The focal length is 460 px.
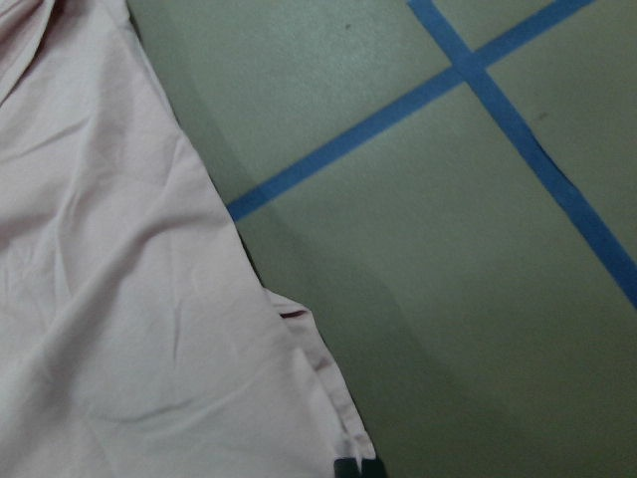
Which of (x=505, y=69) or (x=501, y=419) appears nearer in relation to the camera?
(x=501, y=419)

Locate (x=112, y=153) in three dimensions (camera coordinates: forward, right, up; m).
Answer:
(0.229, -0.103, 0.042)

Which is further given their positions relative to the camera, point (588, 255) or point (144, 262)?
point (144, 262)

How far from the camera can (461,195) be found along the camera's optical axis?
0.197m

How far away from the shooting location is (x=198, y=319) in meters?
0.207

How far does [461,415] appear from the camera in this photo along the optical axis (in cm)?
18.1

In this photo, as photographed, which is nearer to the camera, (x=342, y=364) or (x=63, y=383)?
(x=342, y=364)

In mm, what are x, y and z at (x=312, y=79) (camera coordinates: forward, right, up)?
(222, -4, 76)

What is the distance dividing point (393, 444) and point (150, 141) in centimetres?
17.8

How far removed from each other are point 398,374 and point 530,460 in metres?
0.057

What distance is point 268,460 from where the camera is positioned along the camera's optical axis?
7.49 inches

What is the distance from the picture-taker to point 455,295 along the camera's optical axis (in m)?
0.189

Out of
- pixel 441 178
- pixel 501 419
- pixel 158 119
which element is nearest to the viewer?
pixel 501 419

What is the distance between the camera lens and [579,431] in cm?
17.2

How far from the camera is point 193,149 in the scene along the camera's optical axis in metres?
0.222

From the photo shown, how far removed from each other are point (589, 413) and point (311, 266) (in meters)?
0.122

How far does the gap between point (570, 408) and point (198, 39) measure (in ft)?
0.785

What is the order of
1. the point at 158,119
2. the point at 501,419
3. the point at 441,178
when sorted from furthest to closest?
1. the point at 158,119
2. the point at 441,178
3. the point at 501,419

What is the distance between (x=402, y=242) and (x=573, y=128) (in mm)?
86

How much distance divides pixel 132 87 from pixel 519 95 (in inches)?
7.32

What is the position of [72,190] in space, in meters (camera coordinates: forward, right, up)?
(0.231, -0.124, 0.023)

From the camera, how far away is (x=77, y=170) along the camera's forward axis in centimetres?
23.1

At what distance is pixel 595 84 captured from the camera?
0.639 feet
